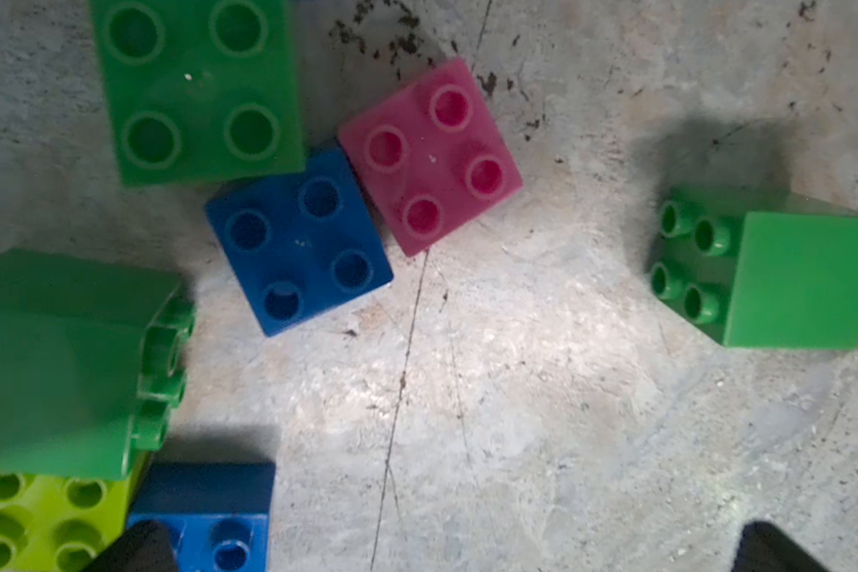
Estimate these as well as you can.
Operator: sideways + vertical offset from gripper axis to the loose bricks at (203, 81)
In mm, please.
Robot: The alignment correction needed for the loose bricks at (203, 81) in gripper coordinates is 43 mm to the left and 59 mm up.
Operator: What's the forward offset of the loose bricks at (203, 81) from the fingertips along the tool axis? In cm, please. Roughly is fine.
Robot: The forward offset of the loose bricks at (203, 81) from the gripper's fingertips along the gripper's axis is 4 cm.
